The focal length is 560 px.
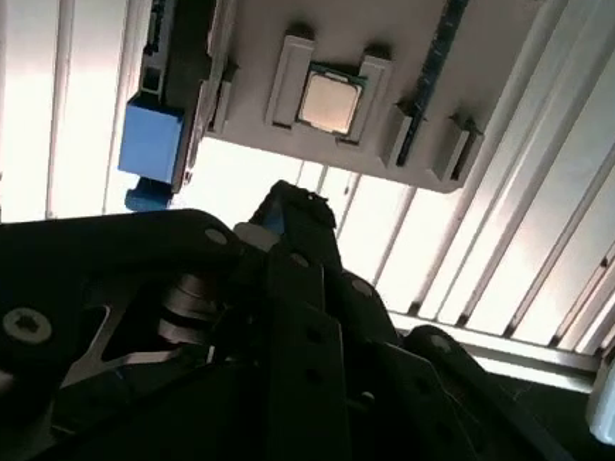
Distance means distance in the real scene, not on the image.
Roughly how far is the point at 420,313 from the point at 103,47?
294mm

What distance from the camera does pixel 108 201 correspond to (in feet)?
1.269

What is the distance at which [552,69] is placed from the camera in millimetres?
359

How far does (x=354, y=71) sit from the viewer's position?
1.132 feet

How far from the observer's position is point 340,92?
34.1 cm

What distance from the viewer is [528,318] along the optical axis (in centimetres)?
44.9

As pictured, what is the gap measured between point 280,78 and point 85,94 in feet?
0.415

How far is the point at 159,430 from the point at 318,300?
5.0cm

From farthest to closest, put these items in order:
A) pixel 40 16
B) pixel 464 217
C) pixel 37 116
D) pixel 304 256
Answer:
1. pixel 464 217
2. pixel 37 116
3. pixel 40 16
4. pixel 304 256

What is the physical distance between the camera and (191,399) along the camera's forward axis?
7.6 centimetres

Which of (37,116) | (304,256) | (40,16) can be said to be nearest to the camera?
(304,256)

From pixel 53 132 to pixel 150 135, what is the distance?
19.9cm

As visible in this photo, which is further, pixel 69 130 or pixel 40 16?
pixel 69 130

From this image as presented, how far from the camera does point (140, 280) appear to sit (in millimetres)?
95

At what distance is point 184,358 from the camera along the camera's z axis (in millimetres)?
106

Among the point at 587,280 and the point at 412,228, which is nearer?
the point at 412,228

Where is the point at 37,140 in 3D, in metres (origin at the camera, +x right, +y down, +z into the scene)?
(-0.181, -0.060, 0.364)

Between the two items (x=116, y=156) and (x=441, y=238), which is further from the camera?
(x=441, y=238)

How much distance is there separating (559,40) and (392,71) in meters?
0.101

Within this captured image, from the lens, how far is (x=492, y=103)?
0.361m

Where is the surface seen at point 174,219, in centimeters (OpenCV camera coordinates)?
(-2.6, -0.2, 10.8)

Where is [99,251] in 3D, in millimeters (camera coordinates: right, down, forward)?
(-34, 3, 89)

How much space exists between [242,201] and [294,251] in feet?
0.881
